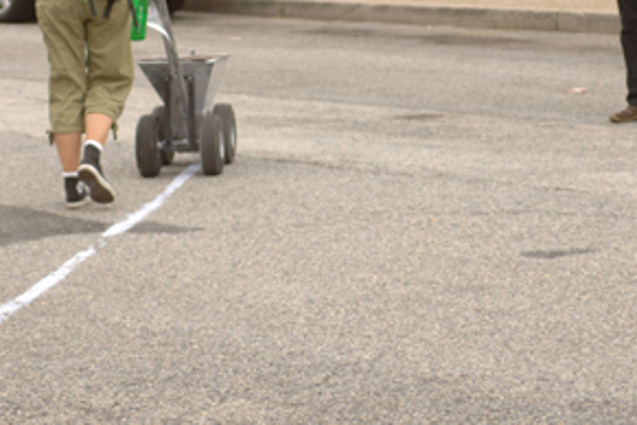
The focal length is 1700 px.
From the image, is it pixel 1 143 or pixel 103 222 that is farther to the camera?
pixel 1 143

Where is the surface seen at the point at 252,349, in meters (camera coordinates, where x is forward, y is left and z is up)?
(5.66, 0.22, -0.45)

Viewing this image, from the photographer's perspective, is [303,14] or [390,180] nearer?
[390,180]

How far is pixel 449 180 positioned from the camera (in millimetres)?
8351

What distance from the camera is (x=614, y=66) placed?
12.4 metres

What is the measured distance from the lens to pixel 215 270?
6748 mm

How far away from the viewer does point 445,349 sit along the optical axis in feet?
18.4

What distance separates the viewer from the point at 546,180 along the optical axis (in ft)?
27.1

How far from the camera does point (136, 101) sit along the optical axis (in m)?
11.4

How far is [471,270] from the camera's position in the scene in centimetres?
663

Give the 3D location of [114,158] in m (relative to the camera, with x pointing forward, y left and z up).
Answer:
(9.23, 1.10, 0.29)

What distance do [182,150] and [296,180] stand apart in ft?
2.12

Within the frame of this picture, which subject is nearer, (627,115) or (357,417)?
(357,417)

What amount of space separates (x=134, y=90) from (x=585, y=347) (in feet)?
22.0

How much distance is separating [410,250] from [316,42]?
25.2 ft

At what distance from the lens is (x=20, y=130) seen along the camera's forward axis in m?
10.1

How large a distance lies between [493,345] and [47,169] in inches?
154

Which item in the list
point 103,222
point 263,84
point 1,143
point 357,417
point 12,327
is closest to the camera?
point 357,417

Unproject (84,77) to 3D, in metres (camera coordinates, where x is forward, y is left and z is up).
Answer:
(8.10, 1.12, 0.64)

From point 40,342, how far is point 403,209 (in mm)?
2408

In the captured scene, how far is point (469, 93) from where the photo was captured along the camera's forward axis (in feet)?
37.0

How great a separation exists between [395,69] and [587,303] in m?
6.61

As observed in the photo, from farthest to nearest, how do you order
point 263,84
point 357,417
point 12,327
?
point 263,84 > point 12,327 > point 357,417
